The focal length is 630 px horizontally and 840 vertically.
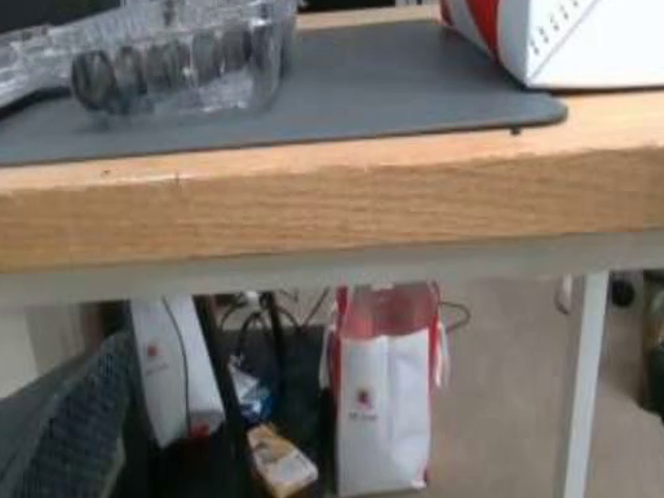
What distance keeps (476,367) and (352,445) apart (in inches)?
19.79

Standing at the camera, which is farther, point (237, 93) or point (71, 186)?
point (237, 93)

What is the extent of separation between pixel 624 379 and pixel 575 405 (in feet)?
2.562

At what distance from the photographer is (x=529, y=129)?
0.709 ft

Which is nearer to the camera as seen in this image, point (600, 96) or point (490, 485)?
point (600, 96)

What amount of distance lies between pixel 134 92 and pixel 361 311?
1.009 metres

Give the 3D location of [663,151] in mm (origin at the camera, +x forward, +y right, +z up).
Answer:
(188, 99, 22)

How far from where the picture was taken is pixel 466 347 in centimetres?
170.1

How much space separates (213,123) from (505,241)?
0.384 feet

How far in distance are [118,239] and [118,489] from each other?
112.7 cm

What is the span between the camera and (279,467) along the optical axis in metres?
1.207

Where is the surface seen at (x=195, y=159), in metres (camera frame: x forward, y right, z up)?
(0.215, -0.047, 0.022)

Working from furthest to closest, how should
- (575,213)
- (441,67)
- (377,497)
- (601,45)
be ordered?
1. (377,497)
2. (441,67)
3. (601,45)
4. (575,213)

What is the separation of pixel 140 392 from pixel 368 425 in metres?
0.459

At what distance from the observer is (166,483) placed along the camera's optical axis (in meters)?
1.224

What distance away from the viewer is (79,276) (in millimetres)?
220

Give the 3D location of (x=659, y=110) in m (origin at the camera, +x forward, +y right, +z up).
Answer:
(0.224, 0.116, 0.037)

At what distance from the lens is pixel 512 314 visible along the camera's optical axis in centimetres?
182.9

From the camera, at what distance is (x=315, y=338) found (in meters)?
1.622

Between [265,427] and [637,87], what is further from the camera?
[265,427]

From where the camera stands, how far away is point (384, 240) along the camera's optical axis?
0.206m

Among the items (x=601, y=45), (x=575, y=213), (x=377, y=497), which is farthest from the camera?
(x=377, y=497)

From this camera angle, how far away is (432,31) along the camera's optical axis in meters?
0.488
